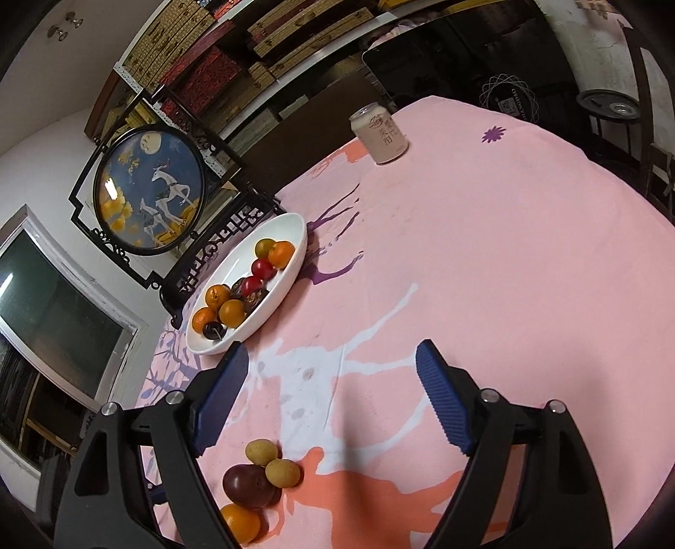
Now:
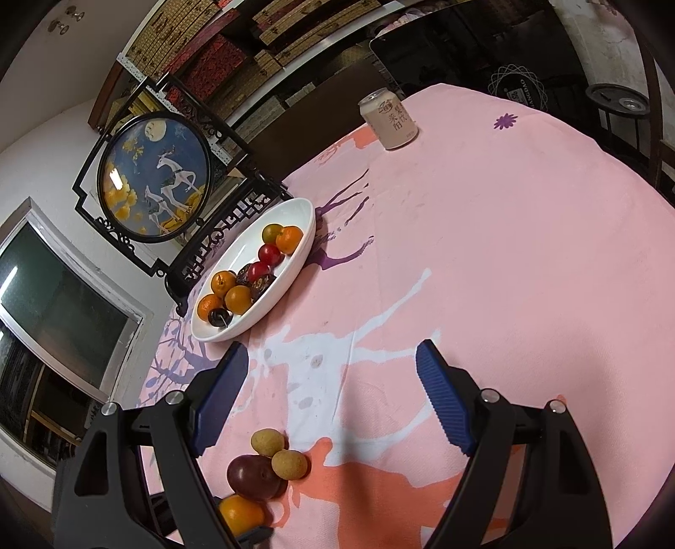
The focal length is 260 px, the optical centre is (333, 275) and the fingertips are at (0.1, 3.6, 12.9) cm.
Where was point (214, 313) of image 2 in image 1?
[208, 326]
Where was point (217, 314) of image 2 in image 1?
[212, 328]
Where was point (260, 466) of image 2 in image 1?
[255, 475]
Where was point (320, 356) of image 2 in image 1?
[312, 369]
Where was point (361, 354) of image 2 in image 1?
[351, 366]
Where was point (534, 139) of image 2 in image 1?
[523, 151]
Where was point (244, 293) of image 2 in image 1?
[238, 307]
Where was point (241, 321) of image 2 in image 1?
[235, 334]
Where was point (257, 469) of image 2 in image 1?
[252, 478]
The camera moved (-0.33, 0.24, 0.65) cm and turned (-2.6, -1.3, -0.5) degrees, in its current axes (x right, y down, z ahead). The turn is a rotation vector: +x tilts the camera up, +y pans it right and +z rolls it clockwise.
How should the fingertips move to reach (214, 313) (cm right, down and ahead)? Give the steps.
Match in image 1: (208, 326)
Lens distortion: too large to triangulate
Depth ≈ 32.0 cm
Right of the camera ≈ -16.0 cm
Down from the camera ≈ 5.0 cm
From the fingertips = (right, down, depth) − fingertips = (-16.0, 5.0, 32.0) − (0.1, 3.6, 12.9) = (-16.1, 1.4, 19.1) cm
Would the fingertips close on that exact spot? no
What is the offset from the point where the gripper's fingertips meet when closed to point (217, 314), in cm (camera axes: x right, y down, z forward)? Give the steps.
Match in image 1: (212, 328)
Lens distortion: small
With the camera's turn undone = (212, 328) rotated by (2.6, 1.3, 0.5) degrees = (220, 314)
Disparity in x = 220 − 217 = 3 px, too small to triangulate
Depth ≈ 31.9 cm
Right of the camera ≈ -15.4 cm
Down from the camera ≈ 5.2 cm
From the fingertips = (right, down, depth) − fingertips = (-15.4, 5.2, 31.9) − (0.1, 3.6, 12.9) = (-15.5, 1.6, 19.0) cm
Would the fingertips close on that exact spot? no
